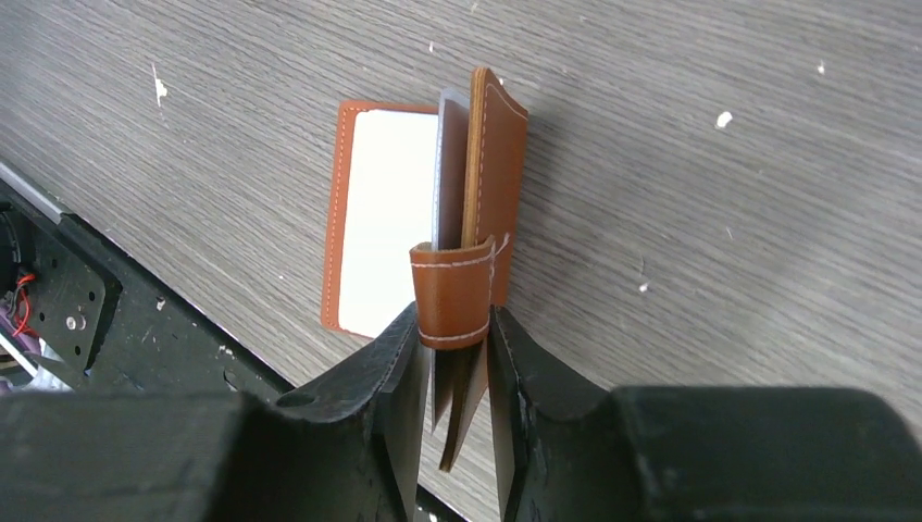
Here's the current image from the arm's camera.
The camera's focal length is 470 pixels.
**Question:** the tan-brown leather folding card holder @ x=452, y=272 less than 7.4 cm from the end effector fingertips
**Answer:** Yes.

